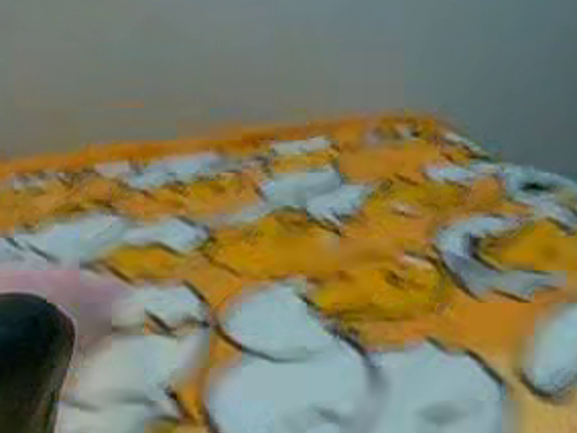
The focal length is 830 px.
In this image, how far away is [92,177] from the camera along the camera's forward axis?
1101 millimetres

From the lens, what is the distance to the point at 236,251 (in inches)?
31.23

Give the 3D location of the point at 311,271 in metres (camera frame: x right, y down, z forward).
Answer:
(0.020, 0.048, 0.717)

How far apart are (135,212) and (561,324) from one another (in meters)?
0.54

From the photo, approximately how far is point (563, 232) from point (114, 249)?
1.414 feet

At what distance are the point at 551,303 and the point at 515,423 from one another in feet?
0.53

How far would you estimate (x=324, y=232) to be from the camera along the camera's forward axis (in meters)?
0.82

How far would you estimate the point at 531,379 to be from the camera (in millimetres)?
489

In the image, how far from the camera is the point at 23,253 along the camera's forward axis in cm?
84.3

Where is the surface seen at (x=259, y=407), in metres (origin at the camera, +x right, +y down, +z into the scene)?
(-0.019, 0.118, 0.504)

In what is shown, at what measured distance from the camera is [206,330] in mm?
624

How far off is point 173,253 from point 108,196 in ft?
0.82

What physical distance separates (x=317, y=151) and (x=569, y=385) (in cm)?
69.1

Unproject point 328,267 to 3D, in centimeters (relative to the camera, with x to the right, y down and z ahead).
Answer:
(3.4, 4.5, 72.3)

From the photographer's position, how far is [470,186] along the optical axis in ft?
2.99

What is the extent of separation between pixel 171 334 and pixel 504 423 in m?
0.27

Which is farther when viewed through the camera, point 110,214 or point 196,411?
point 110,214

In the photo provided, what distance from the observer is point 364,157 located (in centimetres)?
107.3

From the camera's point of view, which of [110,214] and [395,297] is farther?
[110,214]

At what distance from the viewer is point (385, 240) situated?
0.77 m
